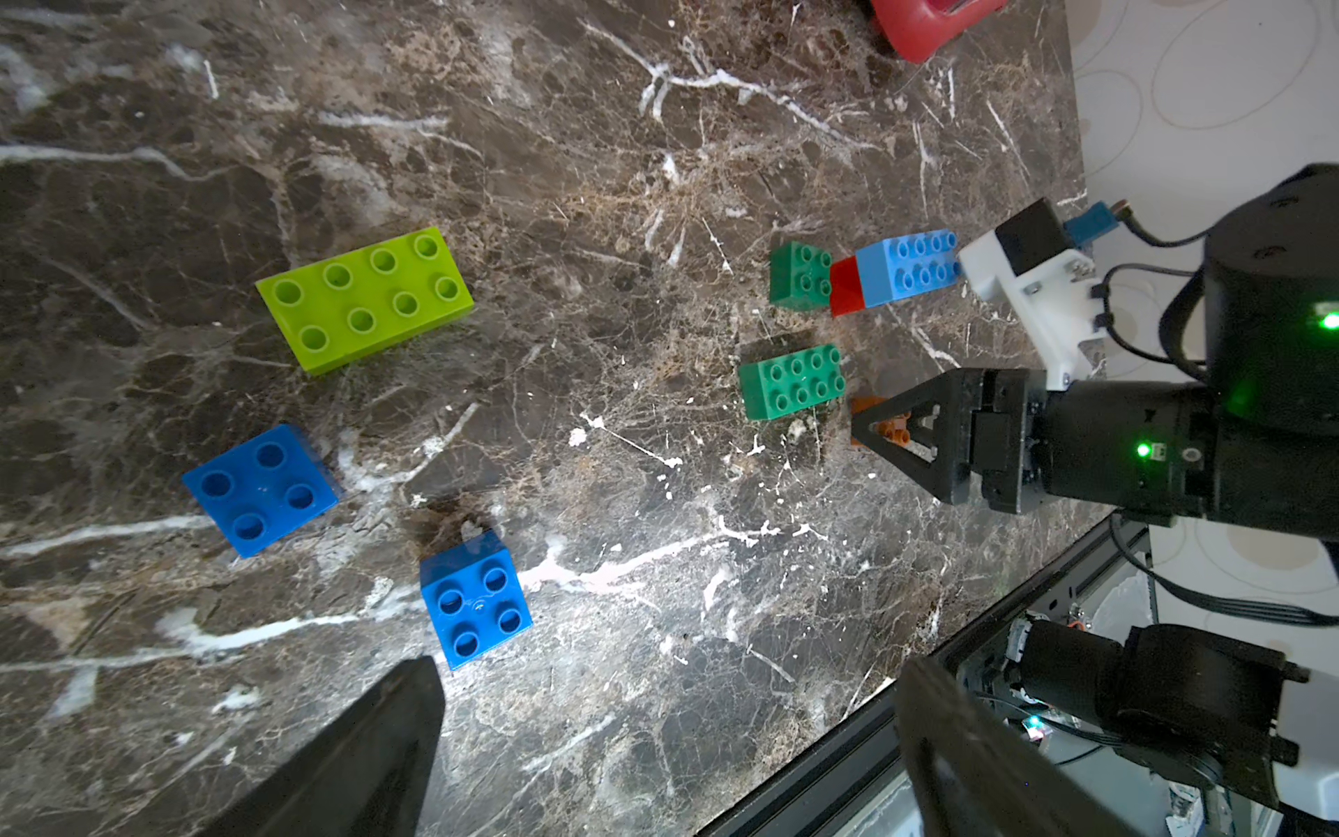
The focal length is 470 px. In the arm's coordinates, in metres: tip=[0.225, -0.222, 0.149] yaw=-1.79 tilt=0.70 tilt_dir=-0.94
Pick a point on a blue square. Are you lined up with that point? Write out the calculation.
Blue square: at (475, 597)
Spot straight below the gripper: (515, 546)
Gap right in the image ≈ -0.023 m
Gap up in the image ≈ -0.007 m
Image right, in the arm's axes = (cos(yaw), sin(yaw)) = (cos(-1.79), sin(-1.79)) = (-0.217, -0.976)
Image up, in the arm's axes = (-sin(yaw), cos(yaw)) = (0.976, -0.217)
Move = gap right * image right + gap up * image up = -0.023 * (-0.217, -0.976) + (-0.007) * (0.976, -0.217) = (-0.002, 0.024) m
Target = tip + move = (0.225, -0.222) + (-0.002, 0.024) = (0.223, -0.198) m
Distance to move = sqrt((-0.002)^2 + 0.024^2) = 0.024 m
Lined up (within 0.02 m)? 0.024 >= 0.02, so no
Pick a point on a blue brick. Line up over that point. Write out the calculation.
Blue brick: at (905, 264)
Spot straight below the gripper: (515, 546)
Gap right in the image ≈ 0.202 m
Gap up in the image ≈ 0.138 m
Image right, in the arm's axes = (cos(yaw), sin(yaw)) = (cos(-1.79), sin(-1.79)) = (-0.217, -0.976)
Image up, in the arm's axes = (-sin(yaw), cos(yaw)) = (0.976, -0.217)
Move = gap right * image right + gap up * image up = 0.202 * (-0.217, -0.976) + 0.138 * (0.976, -0.217) = (0.091, -0.227) m
Target = tip + move = (0.225, -0.222) + (0.091, -0.227) = (0.316, -0.449) m
Distance to move = sqrt(0.091^2 + (-0.227)^2) = 0.245 m
Lined up to begin with (within 0.02 m)? 0.245 >= 0.02, so no
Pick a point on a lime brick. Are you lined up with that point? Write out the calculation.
Lime brick: at (367, 297)
Spot straight below the gripper: (515, 546)
Gap right in the image ≈ -0.059 m
Gap up in the image ≈ 0.096 m
Image right, in the arm's axes = (cos(yaw), sin(yaw)) = (cos(-1.79), sin(-1.79)) = (-0.217, -0.976)
Image up, in the arm's axes = (-sin(yaw), cos(yaw)) = (0.976, -0.217)
Move = gap right * image right + gap up * image up = -0.059 * (-0.217, -0.976) + 0.096 * (0.976, -0.217) = (0.106, 0.037) m
Target = tip + move = (0.225, -0.222) + (0.106, 0.037) = (0.331, -0.185) m
Distance to move = sqrt(0.106^2 + 0.037^2) = 0.112 m
Lined up (within 0.02 m)? 0.112 >= 0.02, so no
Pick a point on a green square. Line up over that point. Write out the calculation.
Green square: at (800, 275)
Spot straight below the gripper: (515, 546)
Gap right in the image ≈ 0.161 m
Gap up in the image ≈ 0.138 m
Image right, in the arm's axes = (cos(yaw), sin(yaw)) = (cos(-1.79), sin(-1.79)) = (-0.217, -0.976)
Image up, in the arm's axes = (-sin(yaw), cos(yaw)) = (0.976, -0.217)
Move = gap right * image right + gap up * image up = 0.161 * (-0.217, -0.976) + 0.138 * (0.976, -0.217) = (0.100, -0.187) m
Target = tip + move = (0.225, -0.222) + (0.100, -0.187) = (0.325, -0.409) m
Distance to move = sqrt(0.100^2 + (-0.187)^2) = 0.212 m
Lined up to begin with (within 0.02 m)? 0.212 >= 0.02, so no
